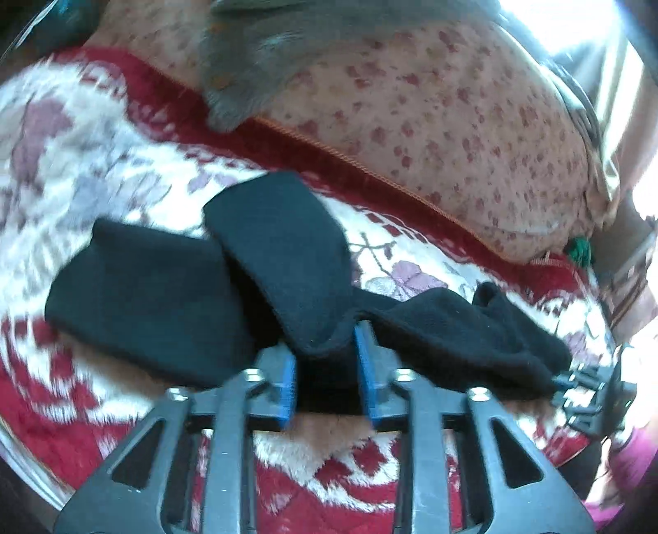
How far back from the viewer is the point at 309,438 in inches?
5.14

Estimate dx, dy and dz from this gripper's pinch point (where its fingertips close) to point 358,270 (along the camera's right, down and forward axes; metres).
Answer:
(0.031, -0.033, 0.111)

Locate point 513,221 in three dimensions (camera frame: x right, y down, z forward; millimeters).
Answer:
(449, -113, 479)

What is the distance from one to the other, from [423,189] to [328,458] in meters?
0.439

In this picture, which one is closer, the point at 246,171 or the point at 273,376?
the point at 273,376

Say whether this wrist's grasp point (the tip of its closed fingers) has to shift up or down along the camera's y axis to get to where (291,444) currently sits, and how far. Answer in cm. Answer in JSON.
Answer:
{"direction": "down", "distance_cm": 7.0}

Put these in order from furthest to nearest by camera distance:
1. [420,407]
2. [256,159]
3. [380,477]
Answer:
[256,159] > [380,477] > [420,407]

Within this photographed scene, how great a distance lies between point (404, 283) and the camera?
262 mm

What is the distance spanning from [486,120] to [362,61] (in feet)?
0.941

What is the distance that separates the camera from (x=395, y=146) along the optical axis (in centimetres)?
39.0

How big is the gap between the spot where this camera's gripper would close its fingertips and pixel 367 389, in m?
0.057

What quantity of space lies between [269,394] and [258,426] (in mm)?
12

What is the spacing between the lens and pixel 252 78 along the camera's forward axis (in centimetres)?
28.5

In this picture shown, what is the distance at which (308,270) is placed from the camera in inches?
5.90

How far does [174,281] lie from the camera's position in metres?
0.135

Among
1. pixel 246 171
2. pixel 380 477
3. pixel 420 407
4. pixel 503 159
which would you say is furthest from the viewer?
pixel 503 159

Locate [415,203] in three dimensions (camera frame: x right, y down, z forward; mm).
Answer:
(162, -119, 430)

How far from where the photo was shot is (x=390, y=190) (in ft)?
1.357

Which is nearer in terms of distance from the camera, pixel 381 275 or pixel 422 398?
pixel 422 398

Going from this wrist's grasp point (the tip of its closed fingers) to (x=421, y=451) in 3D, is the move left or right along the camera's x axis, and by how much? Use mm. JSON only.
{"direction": "right", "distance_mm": 24}

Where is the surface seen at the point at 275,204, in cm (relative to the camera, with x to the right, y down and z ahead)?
(-4.2, -5.3, 20.2)

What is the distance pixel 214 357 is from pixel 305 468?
87 millimetres

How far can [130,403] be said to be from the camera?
9.7 centimetres

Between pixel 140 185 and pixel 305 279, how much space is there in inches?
8.63

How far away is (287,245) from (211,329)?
0.237ft

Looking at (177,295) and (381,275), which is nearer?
(177,295)

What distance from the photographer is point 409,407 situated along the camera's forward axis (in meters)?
0.065
